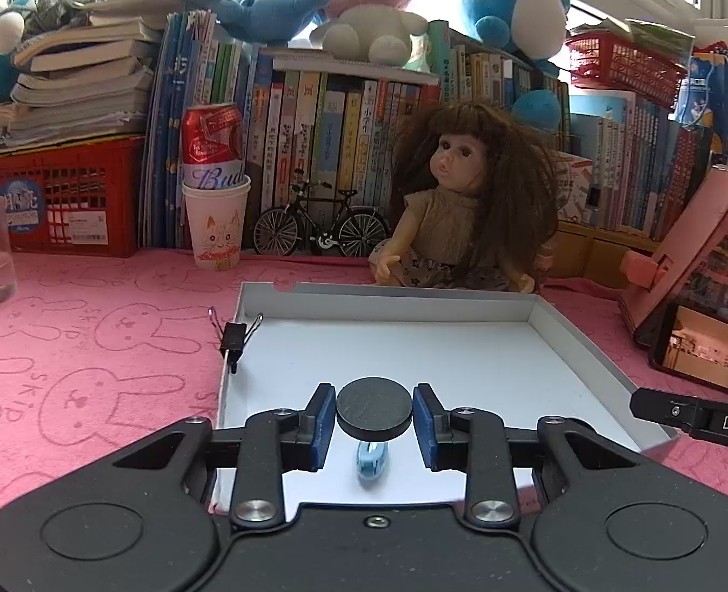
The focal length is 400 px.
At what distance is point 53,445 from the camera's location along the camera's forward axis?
0.180 meters

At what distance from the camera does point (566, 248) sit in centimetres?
53.1

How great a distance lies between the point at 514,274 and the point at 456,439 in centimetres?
35.7

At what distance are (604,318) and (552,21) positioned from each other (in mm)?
447

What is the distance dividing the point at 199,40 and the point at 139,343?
13.44 inches

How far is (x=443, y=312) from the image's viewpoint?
387 mm

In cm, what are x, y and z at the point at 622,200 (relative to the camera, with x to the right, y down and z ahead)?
(41.4, -15.3, 53.8)

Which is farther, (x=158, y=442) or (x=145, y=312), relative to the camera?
(x=145, y=312)

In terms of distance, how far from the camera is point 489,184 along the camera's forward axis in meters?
0.394

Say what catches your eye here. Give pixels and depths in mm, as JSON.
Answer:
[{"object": "white cardboard tray", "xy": [585, 345], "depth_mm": 329}, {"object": "small blue clip", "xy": [370, 461], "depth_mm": 205}, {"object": "flat black disc", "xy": [374, 406], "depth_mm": 134}]

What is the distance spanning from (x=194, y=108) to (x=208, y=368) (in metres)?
0.259

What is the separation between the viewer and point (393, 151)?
17.93 inches

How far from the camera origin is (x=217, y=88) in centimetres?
41.4

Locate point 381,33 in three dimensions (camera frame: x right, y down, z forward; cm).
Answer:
(2.0, -34.8, 45.3)

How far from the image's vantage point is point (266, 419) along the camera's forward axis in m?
0.096

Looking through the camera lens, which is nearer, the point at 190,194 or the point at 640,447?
the point at 640,447

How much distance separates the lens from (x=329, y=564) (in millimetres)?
48

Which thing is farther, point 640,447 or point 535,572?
point 640,447
